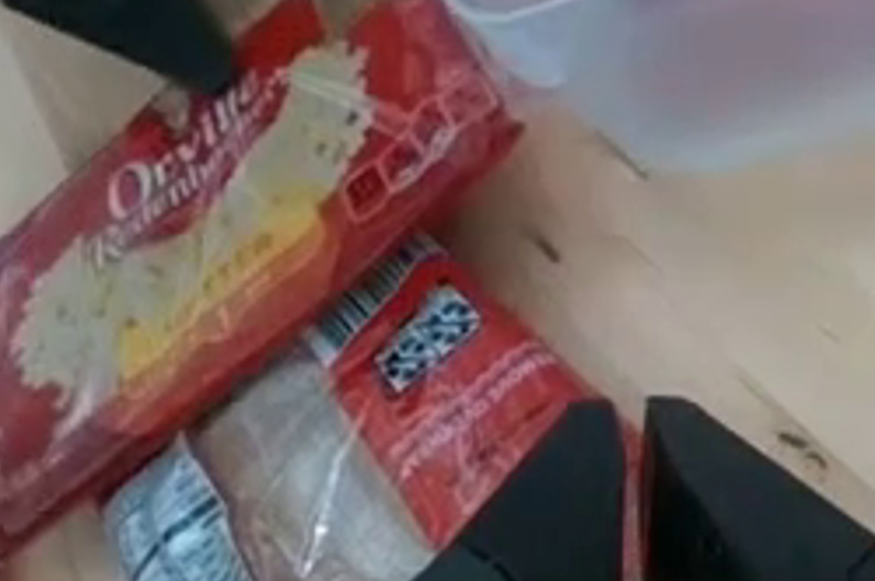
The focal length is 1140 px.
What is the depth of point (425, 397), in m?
0.22
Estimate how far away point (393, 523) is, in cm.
21.5
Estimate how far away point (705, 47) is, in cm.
21.3
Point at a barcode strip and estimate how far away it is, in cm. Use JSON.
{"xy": [337, 330], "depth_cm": 24.4}
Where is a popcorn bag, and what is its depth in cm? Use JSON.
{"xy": [288, 516], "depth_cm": 23.0}
